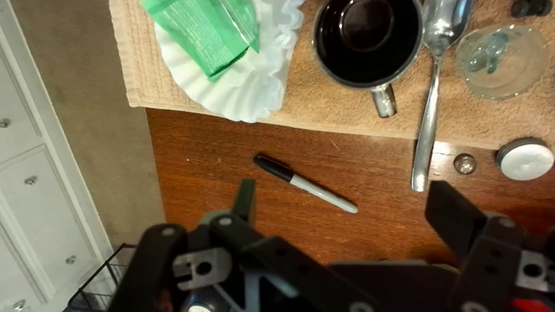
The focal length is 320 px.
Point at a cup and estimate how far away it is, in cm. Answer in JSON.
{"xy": [369, 30], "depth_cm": 28.4}
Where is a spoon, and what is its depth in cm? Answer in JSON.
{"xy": [445, 13], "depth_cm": 24.9}
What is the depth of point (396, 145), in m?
0.333
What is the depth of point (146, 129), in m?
1.363
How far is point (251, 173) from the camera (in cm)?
39.3
